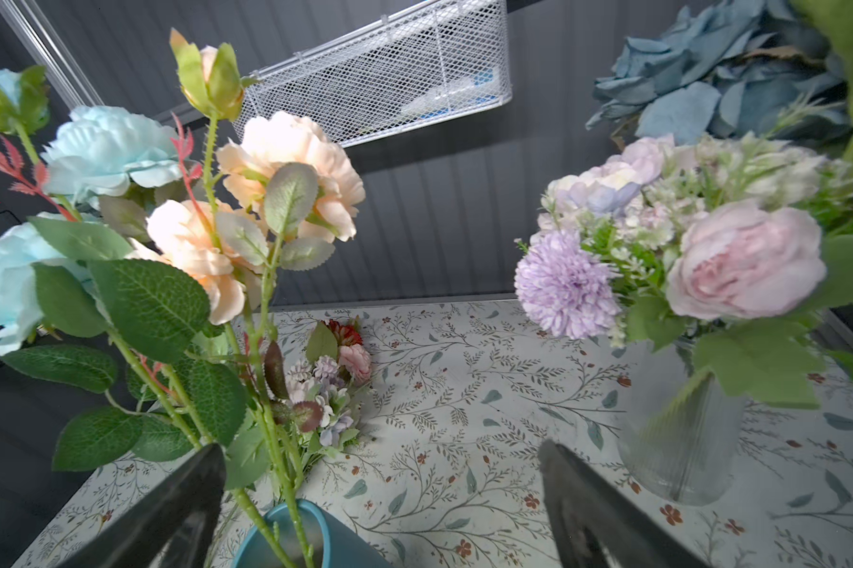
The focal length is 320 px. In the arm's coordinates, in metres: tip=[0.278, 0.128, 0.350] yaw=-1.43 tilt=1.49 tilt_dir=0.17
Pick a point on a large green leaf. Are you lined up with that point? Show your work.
Large green leaf: at (79, 366)
Going straight down, the gripper lands: below the image
Error right in the image ≈ -0.177 m
Error up in the image ≈ 0.078 m
Image right, in the arm's axes = (cos(yaw), sin(yaw)) = (cos(-1.43), sin(-1.43)) = (0.140, -0.990)
Image up, in the arm's axes = (-sin(yaw), cos(yaw)) = (0.990, 0.140)
Move = error right × image right + error up × image up = -0.177 × (0.140, -0.990) + 0.078 × (0.990, 0.140) = (0.052, 0.186) m
Target = tip + move = (0.278, 0.128) + (0.052, 0.186) = (0.330, 0.314) m
Length of the move = √(0.052² + 0.186²) = 0.193 m
Lined up (within 0.02 m)? 0.193 ≥ 0.02, so no
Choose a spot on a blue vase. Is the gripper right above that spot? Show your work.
Blue vase: at (343, 552)
Going straight down, the gripper lands: below the image
Error right in the image ≈ -0.071 m
Error up in the image ≈ 0.036 m
Image right, in the arm's axes = (cos(yaw), sin(yaw)) = (cos(-1.43), sin(-1.43)) = (0.140, -0.990)
Image up, in the arm's axes = (-sin(yaw), cos(yaw)) = (0.990, 0.140)
Move = error right × image right + error up × image up = -0.071 × (0.140, -0.990) + 0.036 × (0.990, 0.140) = (0.026, 0.075) m
Target = tip + move = (0.278, 0.128) + (0.026, 0.075) = (0.304, 0.203) m
Length of the move = √(0.026² + 0.075²) = 0.079 m
Lined up (within 0.02 m)? 0.079 ≥ 0.02, so no
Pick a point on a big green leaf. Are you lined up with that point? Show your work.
Big green leaf: at (155, 302)
Going straight down, the gripper lands: below the image
Error right in the image ≈ -0.085 m
Error up in the image ≈ 0.054 m
Image right, in the arm's axes = (cos(yaw), sin(yaw)) = (cos(-1.43), sin(-1.43)) = (0.140, -0.990)
Image up, in the arm's axes = (-sin(yaw), cos(yaw)) = (0.990, 0.140)
Move = error right × image right + error up × image up = -0.085 × (0.140, -0.990) + 0.054 × (0.990, 0.140) = (0.042, 0.092) m
Target = tip + move = (0.278, 0.128) + (0.042, 0.092) = (0.320, 0.220) m
Length of the move = √(0.042² + 0.092²) = 0.101 m
Lined up (within 0.02 m)? 0.101 ≥ 0.02, so no
